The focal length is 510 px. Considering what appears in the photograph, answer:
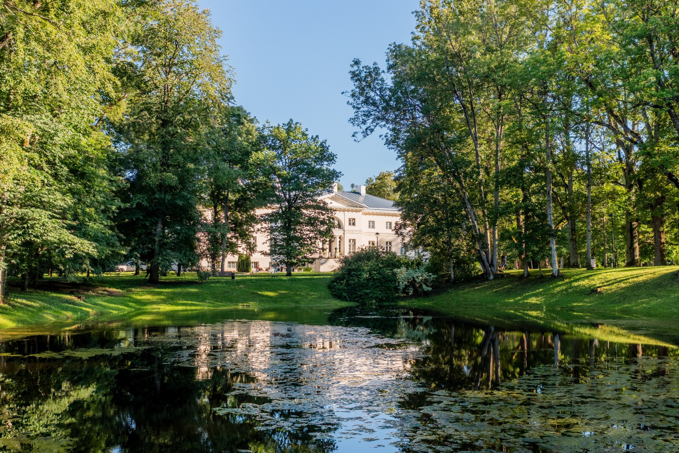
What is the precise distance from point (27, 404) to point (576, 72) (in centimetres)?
2757

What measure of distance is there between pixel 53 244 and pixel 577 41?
2969cm

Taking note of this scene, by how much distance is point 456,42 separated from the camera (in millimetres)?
34365

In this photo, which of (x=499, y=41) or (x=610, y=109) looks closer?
(x=610, y=109)

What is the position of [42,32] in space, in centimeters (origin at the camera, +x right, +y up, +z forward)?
(-895, 584, 1581)

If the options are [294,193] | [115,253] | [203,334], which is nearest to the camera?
[203,334]

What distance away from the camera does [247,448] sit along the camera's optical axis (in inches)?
238

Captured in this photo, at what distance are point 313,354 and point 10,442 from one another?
26.3ft

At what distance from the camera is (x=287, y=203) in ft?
166

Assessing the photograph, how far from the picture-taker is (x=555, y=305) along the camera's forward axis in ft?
93.5

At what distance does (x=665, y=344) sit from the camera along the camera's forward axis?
13650mm

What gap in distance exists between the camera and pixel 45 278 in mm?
36612

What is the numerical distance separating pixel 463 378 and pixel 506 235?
2892 cm

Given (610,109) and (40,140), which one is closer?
(40,140)

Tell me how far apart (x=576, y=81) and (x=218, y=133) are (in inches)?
968

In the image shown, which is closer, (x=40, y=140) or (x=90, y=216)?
(x=40, y=140)

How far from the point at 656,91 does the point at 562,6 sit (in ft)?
33.9

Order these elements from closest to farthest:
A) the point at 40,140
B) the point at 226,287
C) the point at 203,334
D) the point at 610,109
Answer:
the point at 203,334
the point at 40,140
the point at 610,109
the point at 226,287

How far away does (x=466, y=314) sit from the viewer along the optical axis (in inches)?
1026

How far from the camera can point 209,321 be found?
77.2ft

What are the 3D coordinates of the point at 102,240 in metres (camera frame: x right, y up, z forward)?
(-13.04, -0.80, 28.42)

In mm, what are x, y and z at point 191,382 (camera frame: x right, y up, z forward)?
(-2852, -3018, 9865)

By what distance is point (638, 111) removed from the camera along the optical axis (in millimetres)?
27465
